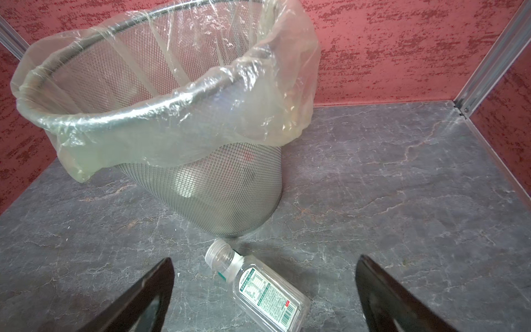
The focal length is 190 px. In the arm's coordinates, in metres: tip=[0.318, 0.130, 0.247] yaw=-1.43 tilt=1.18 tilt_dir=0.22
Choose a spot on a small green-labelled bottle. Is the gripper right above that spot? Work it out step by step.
Small green-labelled bottle: at (268, 298)
Going straight down, the gripper lands at: (288, 304)
Gap right in the image: about -0.024 m
Gap up in the image: about 0.007 m
Image right, in the arm's axes = (cos(yaw), sin(yaw)) = (cos(-1.43), sin(-1.43)) = (0.140, -0.990)
Image up, in the arm's axes = (-sin(yaw), cos(yaw)) = (0.990, 0.140)
Move = gap right * image right + gap up * image up = -0.024 * (0.140, -0.990) + 0.007 * (0.990, 0.140) = (0.004, 0.025) m
New position = tip + move = (0.318, 0.130) + (0.004, 0.025) = (0.322, 0.155) m
Distance to move = sqrt(0.004^2 + 0.025^2) = 0.025 m
Lined up (within 0.02 m)? 0.025 >= 0.02, so no
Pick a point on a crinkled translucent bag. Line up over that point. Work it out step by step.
Crinkled translucent bag: at (166, 115)
Going straight down, the gripper lands at: (288, 304)
Gap right in the image: about -0.051 m
Gap up in the image: about 0.075 m
Image right, in the arm's axes = (cos(yaw), sin(yaw)) = (cos(-1.43), sin(-1.43)) = (0.140, -0.990)
Image up, in the arm's axes = (-sin(yaw), cos(yaw)) = (0.990, 0.140)
Move = gap right * image right + gap up * image up = -0.051 * (0.140, -0.990) + 0.075 * (0.990, 0.140) = (0.067, 0.061) m
New position = tip + move = (0.318, 0.130) + (0.067, 0.061) = (0.385, 0.191) m
Distance to move = sqrt(0.067^2 + 0.061^2) = 0.091 m
Lined up before the move (within 0.02 m)? 0.091 >= 0.02, so no
